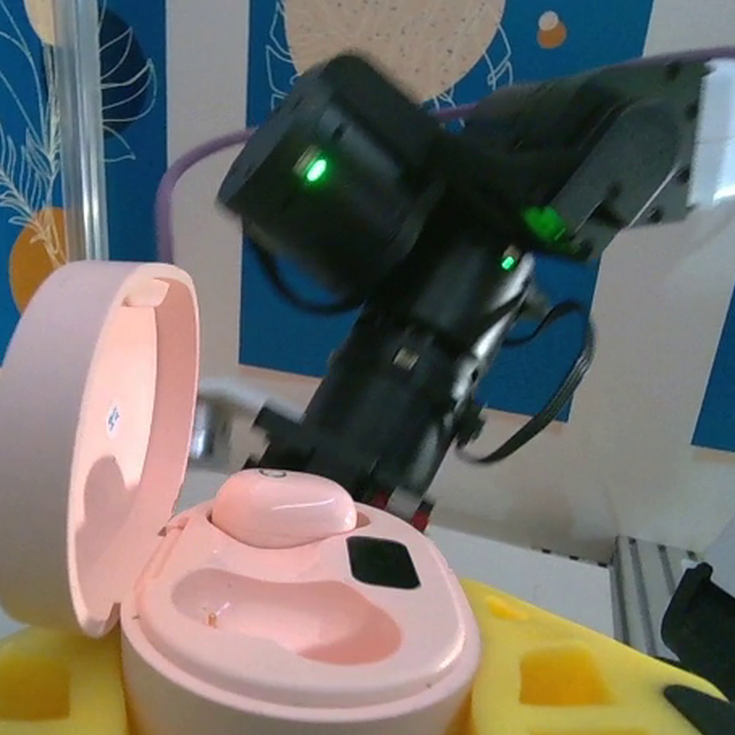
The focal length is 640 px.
measured distance the tiny pink plastic earbud located at column 270, row 509 to the pink charging case located at column 235, row 653 ... 2.9cm
the tiny pink plastic earbud distance to camera ... 8.5cm
distance from camera to the pink charging case ... 5.8cm
the tiny pink plastic earbud size along longest axis ... 2.0cm
